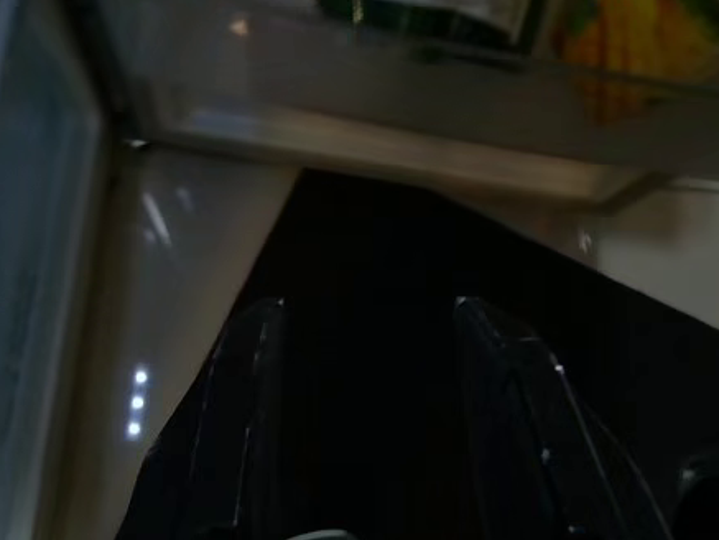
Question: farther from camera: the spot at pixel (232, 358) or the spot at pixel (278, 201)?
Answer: The spot at pixel (278, 201)

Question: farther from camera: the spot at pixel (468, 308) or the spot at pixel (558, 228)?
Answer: The spot at pixel (558, 228)

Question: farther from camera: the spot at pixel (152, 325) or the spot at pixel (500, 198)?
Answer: The spot at pixel (500, 198)

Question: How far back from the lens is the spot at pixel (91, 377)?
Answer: About 0.649 metres

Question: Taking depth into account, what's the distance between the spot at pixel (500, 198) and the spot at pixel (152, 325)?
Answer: About 0.420 metres

